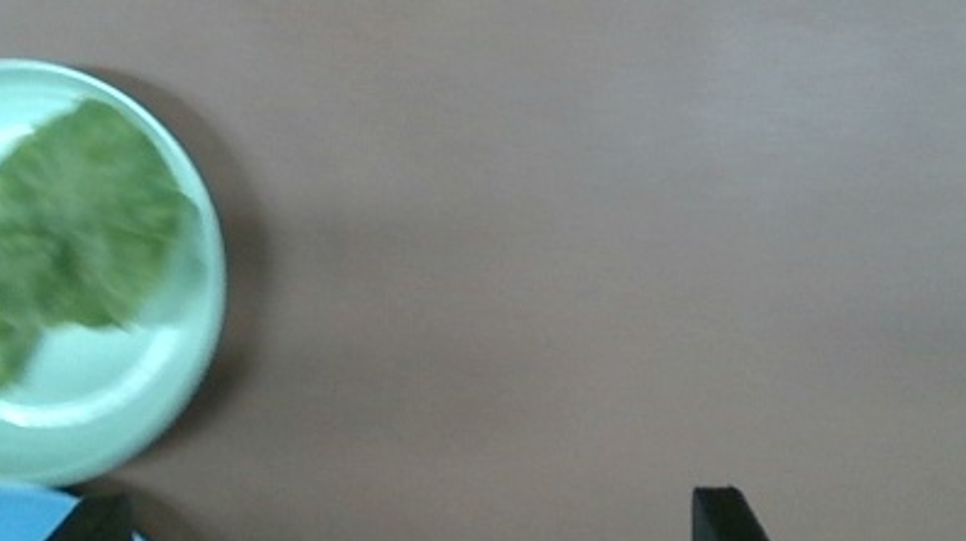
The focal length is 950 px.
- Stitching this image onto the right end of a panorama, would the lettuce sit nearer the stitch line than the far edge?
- yes
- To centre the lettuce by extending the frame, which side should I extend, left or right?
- left
